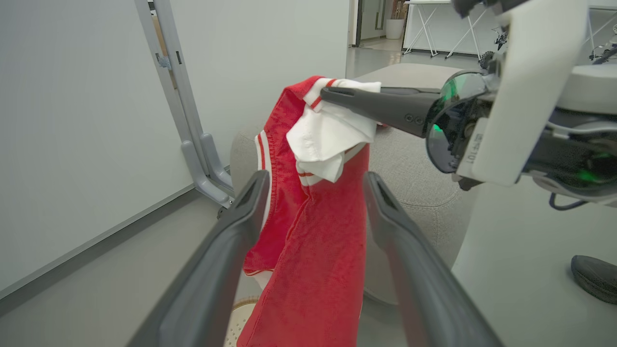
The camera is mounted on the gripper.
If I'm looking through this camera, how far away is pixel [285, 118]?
Around 0.195 m.
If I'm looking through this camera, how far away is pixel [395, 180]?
Around 0.395 m.
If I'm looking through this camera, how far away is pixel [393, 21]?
Around 4.502 m.
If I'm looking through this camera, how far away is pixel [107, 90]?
Around 0.556 m.
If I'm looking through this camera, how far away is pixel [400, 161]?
Around 0.422 m.
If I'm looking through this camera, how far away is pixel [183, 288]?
Around 0.056 m.
